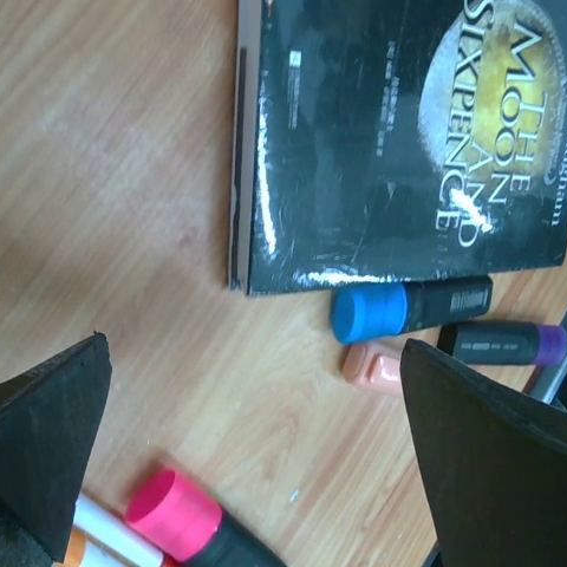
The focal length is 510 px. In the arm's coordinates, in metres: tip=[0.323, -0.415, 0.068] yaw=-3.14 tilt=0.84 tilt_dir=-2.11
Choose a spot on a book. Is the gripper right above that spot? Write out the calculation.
Book: pixel (411, 115)
Spot straight below the gripper: (183, 308)
Error right in the picture ≈ 0.092 m
Error up in the picture ≈ 0.077 m
Picture right, in the arm's axes = (cos(yaw), sin(yaw)) = (cos(-3.14), sin(-3.14)) = (-1.000, -0.002)
Picture up, in the arm's axes = (-sin(yaw), cos(yaw)) = (0.002, -1.000)
Move = error right × picture right + error up × picture up = 0.092 × (-1.000, -0.002) + 0.077 × (0.002, -1.000) = (-0.092, -0.077) m
Target = tip + move = (0.323, -0.415) + (-0.092, -0.077) = (0.231, -0.492) m
Length of the move = √((-0.092)² + (-0.077)²) = 0.120 m
Lined up (within 0.02 m)? 0.120 ≥ 0.02, so no
